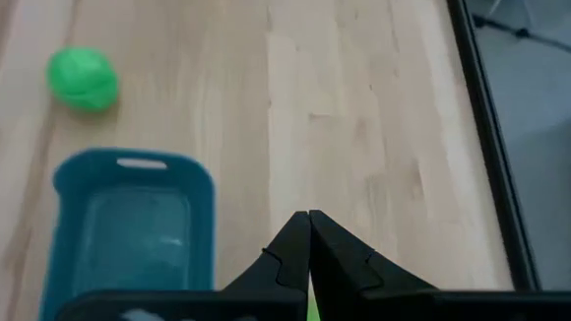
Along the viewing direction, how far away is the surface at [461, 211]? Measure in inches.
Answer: Around 15.1 inches.
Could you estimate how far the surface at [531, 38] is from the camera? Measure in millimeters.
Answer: Around 2288 millimeters.
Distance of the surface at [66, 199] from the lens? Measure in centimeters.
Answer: Around 21.1 centimeters.
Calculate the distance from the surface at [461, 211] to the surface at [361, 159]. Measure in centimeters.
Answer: Around 14.3 centimeters.
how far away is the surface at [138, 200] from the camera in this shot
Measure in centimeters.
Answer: Around 25.5 centimeters.
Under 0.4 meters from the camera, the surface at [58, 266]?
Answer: Yes.
